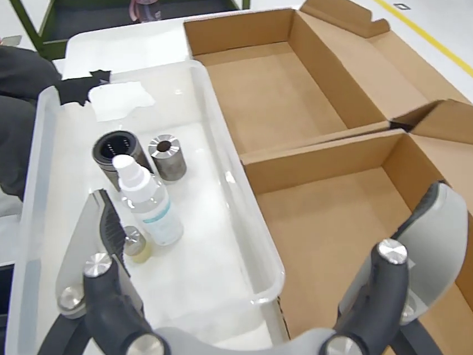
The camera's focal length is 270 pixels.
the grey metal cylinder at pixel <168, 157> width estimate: 3.6 centimeters
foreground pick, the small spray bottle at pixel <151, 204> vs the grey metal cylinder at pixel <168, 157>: The small spray bottle
